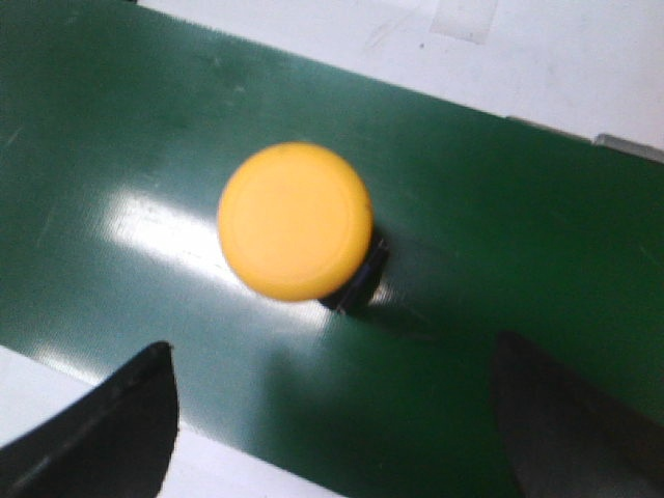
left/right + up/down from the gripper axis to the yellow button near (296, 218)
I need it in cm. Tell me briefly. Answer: The gripper should go 1.0 centimeters left and 3.5 centimeters up.
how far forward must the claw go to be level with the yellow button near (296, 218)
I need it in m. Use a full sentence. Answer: The forward offset of the yellow button near (296, 218) from the gripper's fingertips along the tool axis is 0.009 meters.
